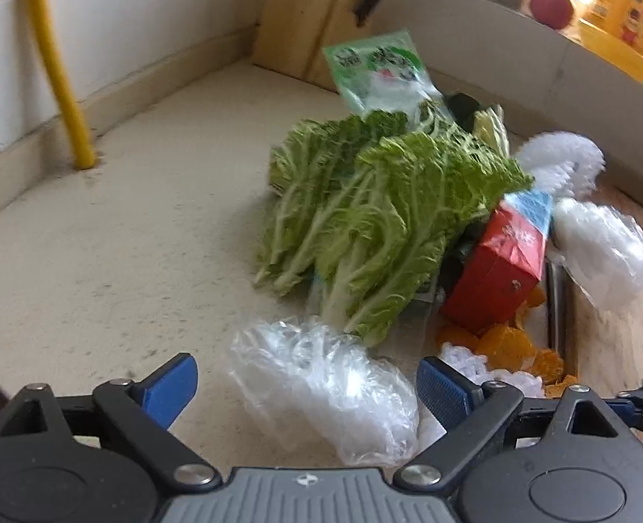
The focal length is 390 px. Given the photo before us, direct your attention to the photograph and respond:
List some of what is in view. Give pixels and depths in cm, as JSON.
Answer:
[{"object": "crumpled plastic wrap", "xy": [324, 395], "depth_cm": 16.0}, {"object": "counter", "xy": [95, 242], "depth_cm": 24.9}]

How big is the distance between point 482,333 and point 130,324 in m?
0.22

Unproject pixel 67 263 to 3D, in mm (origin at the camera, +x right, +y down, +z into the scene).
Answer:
(-180, 1, 231)

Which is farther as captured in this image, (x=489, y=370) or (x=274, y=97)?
(x=274, y=97)

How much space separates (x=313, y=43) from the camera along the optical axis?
45.1 centimetres

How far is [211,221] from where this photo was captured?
0.28m

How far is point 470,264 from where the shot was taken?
0.22 meters

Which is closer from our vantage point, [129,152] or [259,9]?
[129,152]

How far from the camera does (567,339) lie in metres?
0.24

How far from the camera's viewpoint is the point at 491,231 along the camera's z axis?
0.22 metres

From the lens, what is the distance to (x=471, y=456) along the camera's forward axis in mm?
65

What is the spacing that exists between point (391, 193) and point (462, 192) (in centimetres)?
4.1

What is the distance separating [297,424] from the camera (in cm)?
16.1

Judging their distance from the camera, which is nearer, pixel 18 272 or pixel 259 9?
pixel 18 272

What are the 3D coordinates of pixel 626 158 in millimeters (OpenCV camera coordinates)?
(482, -162, 448)

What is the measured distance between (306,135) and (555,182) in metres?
0.23

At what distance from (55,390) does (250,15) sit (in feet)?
1.93

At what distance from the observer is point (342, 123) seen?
261 millimetres
